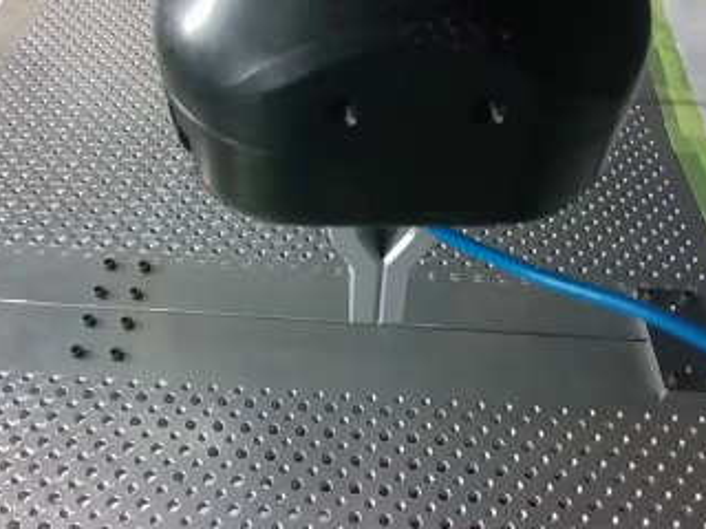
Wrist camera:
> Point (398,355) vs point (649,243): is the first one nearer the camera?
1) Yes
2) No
1) Yes
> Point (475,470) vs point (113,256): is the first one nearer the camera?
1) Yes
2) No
1) Yes
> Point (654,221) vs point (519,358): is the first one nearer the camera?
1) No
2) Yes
1) No
